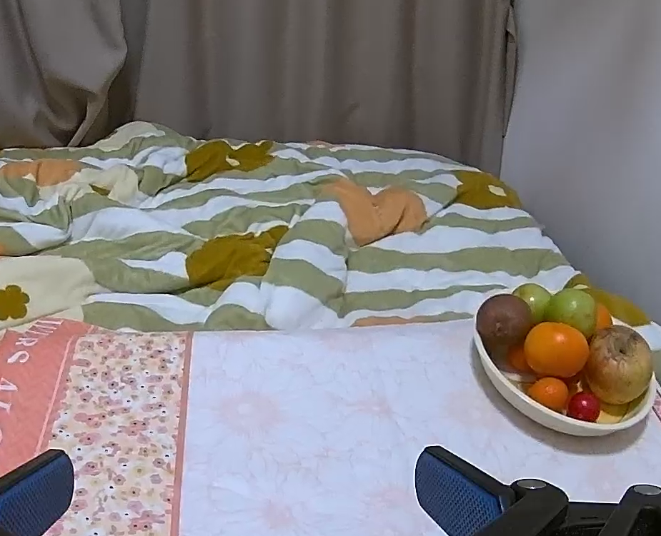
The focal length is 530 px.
### Pick the farther one: pixel (341, 100) or pixel (259, 254). Answer in JSON.
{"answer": "pixel (341, 100)"}

### Please determine how far apart the striped duvet near (138, 235) and pixel (0, 111) are. I need it in cm. Answer in JSON.
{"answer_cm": 70.8}

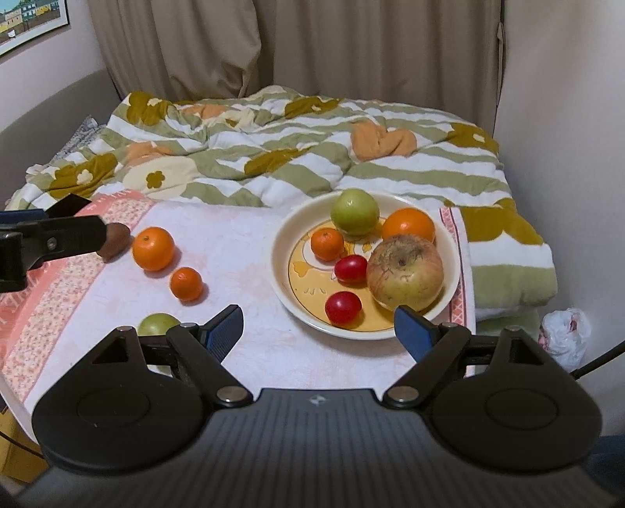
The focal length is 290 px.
### Pick the farther one: the plate near (284, 238) or the green fruit near (158, 324). Answer in JSON.
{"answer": "plate"}

### Please determine how far apart the kiwi near (115, 240) and the plate near (284, 238) are. I need it in cm. Answer in JSON.
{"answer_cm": 25.1}

